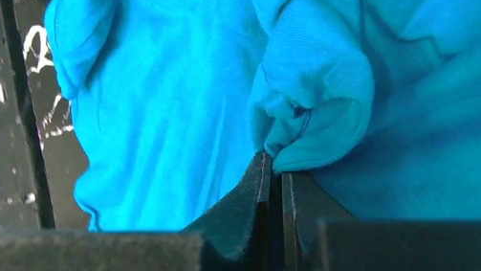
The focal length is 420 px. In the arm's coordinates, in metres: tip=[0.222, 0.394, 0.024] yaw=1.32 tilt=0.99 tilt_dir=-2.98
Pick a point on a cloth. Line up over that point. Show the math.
Cloth: pixel (410, 30)
Where the gripper would land: (272, 153)
Offset right in the image ≈ 0.053 m
Offset up in the image ≈ 0.040 m
Image right, in the arm's axes = (cos(yaw), sin(yaw)) = (cos(1.32), sin(1.32)) = (0.248, 0.969)
Image up, in the arm's axes = (-sin(yaw), cos(yaw)) = (-0.969, 0.248)
Move = offset right × image right + offset up × image up = 0.053 × (0.248, 0.969) + 0.040 × (-0.969, 0.248) = (-0.026, 0.061) m
Goal = tip + move = (0.222, 0.394) + (-0.026, 0.061) = (0.196, 0.455) m
Length of the move = √((-0.026)² + 0.061²) = 0.066 m
Lined up before the move (within 0.02 m)? 0.066 ≥ 0.02, so no
